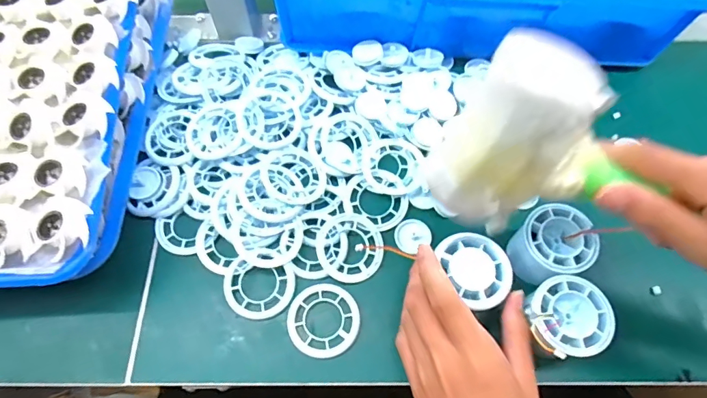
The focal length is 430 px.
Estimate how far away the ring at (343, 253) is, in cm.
36.8
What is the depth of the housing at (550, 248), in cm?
35.1
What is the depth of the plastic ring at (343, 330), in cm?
34.9
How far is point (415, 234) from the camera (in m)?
0.377
